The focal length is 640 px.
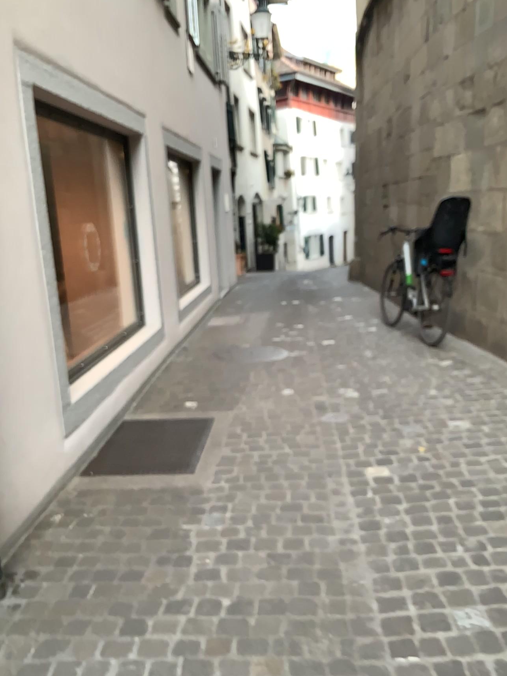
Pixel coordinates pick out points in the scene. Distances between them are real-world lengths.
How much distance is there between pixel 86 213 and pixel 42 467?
1.99 metres

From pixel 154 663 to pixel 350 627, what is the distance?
0.66 m

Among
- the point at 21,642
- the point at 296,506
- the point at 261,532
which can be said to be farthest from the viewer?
the point at 296,506

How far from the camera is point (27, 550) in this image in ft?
9.00

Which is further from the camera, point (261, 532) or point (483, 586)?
point (261, 532)

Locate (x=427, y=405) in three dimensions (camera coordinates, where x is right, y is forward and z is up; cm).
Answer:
(116, 425, -45)

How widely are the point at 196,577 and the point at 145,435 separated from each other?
1.70m

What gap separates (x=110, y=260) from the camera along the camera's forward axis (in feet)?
16.0

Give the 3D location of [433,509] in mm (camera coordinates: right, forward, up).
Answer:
(806, 2868, -768)

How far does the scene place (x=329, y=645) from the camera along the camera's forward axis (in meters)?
2.08

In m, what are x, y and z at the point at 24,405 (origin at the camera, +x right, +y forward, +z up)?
(-1.04, 2.91, -0.31)

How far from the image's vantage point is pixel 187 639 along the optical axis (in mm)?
2138

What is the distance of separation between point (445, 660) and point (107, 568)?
1.33m

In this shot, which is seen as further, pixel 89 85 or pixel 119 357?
pixel 119 357

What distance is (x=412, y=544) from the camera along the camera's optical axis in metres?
2.61

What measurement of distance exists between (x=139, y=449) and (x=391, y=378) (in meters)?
2.08

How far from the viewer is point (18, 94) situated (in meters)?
3.01

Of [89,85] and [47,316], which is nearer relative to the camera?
[47,316]

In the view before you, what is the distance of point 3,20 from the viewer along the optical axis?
114 inches

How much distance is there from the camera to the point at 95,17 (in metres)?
4.36

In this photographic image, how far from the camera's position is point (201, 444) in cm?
390

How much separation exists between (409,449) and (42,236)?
227 centimetres

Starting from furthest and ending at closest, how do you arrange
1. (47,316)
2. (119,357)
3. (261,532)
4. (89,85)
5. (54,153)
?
1. (119,357)
2. (89,85)
3. (54,153)
4. (47,316)
5. (261,532)
